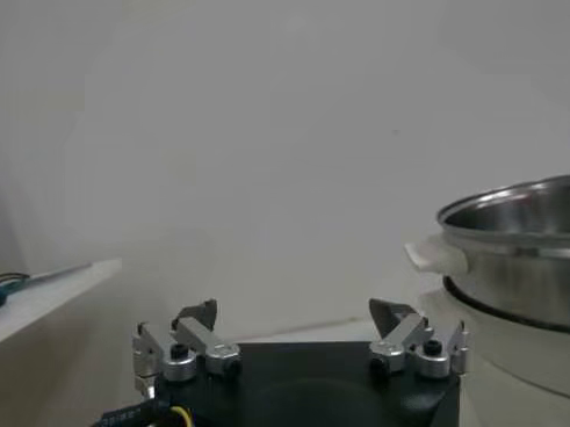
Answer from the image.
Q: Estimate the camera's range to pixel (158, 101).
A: about 701 mm
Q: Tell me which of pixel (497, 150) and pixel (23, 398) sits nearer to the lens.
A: pixel (497, 150)
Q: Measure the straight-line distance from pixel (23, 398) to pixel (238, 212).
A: about 626 mm
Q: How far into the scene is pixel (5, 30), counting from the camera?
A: about 711 mm
